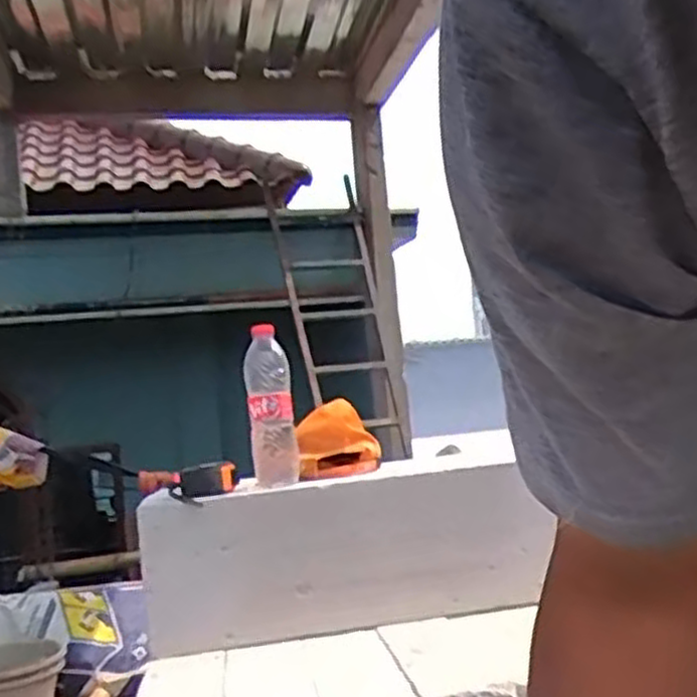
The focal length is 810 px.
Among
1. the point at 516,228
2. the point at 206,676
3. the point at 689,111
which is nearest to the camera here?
the point at 689,111

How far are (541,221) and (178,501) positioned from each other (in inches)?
36.67

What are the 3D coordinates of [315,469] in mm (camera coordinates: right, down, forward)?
(-48, 175, 1167)

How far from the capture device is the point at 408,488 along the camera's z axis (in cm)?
112.2

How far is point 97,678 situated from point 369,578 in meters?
1.407

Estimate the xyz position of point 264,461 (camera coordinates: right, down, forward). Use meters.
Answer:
(-0.118, 0.158, 1.131)

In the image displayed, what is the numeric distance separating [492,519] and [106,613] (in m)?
1.606

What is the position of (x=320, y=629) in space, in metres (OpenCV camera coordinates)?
(-0.038, 0.377, 1.076)

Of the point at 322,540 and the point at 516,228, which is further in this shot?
the point at 322,540

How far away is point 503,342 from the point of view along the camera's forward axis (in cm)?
31.7

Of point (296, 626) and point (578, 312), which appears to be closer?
point (578, 312)

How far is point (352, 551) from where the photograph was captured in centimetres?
110.5

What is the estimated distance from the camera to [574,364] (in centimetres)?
27.3

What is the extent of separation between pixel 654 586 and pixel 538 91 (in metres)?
0.247

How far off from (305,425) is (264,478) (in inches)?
3.92

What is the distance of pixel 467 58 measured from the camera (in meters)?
0.234

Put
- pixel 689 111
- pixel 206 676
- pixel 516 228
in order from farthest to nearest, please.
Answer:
pixel 206 676, pixel 516 228, pixel 689 111

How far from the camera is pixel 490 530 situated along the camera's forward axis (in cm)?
111.5

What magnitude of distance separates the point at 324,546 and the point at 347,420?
0.195 m

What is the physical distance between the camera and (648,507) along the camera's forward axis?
1.042ft

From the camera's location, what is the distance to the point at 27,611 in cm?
227.4

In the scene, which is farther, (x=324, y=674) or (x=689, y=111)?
(x=324, y=674)

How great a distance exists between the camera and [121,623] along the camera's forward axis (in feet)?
7.662
